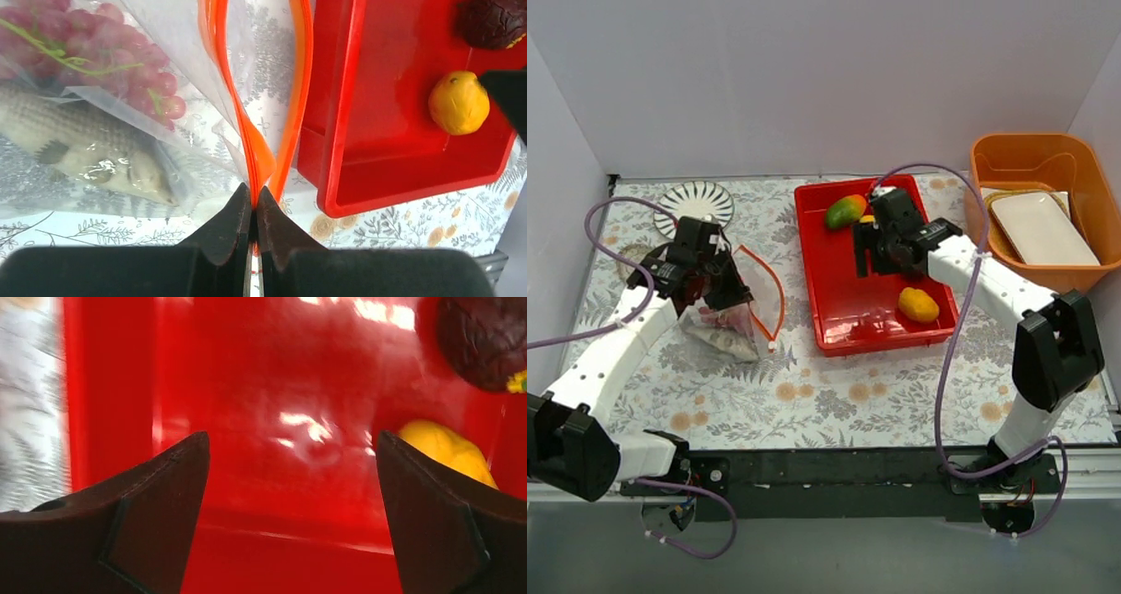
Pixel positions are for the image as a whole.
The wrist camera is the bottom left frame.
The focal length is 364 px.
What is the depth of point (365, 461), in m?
0.269
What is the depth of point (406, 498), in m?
0.109
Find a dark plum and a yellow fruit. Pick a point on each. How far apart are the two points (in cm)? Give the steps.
Dark plum: at (498, 329), depth ~ 18.3 cm
Yellow fruit: at (447, 448), depth ~ 21.2 cm
Gap across the image ~ 6.6 cm
Depth gap = 21.2 - 18.3 = 2.9 cm
Straight-line distance = sqrt(gap across the image**2 + depth gap**2) = sqrt(6.6**2 + 2.9**2) = 7.2 cm
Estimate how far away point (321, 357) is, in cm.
25.7
